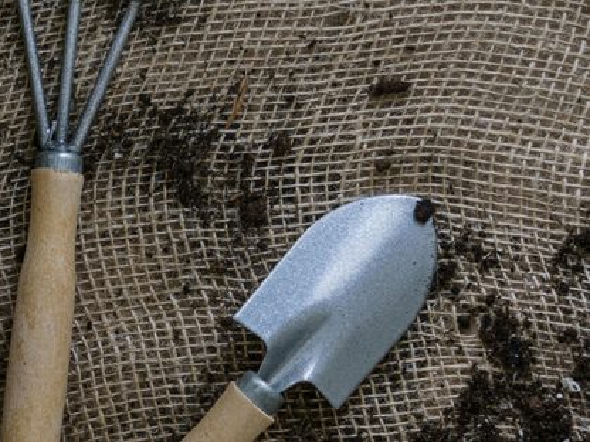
Looking at the picture, what's the actual width of the silver metal scoop seen at (342, 298)? A rough figure will do.
5 cm.
For this image, determine the depth of the silver metal scoop seen at (342, 298). A rough figure will do.
62 cm.
